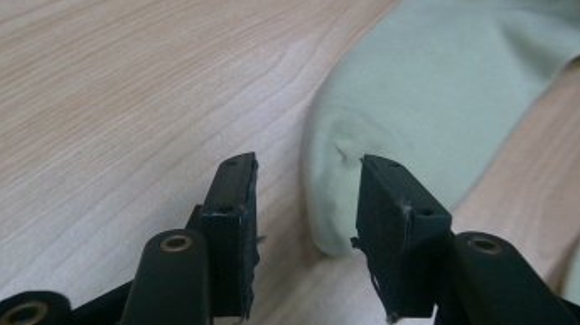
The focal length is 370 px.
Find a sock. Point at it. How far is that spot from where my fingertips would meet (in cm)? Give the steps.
Where the fingertips would meet: at (306, 198), depth: about 11.4 cm
Sock: at (432, 86), depth: about 16.2 cm
Forward = object depth - fingertip depth = 16.2 - 11.4 = 4.8 cm
Right of the fingertips: about 6.0 cm
Down from the fingertips: about -4.6 cm
Total distance = sqrt(forward^2 + right^2 + down^2) = sqrt(4.8^2 + 6.0^2 + (-4.6)^2) = 9.0 cm
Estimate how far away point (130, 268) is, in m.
0.120
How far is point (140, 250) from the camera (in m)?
0.122
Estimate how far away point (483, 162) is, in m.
0.149
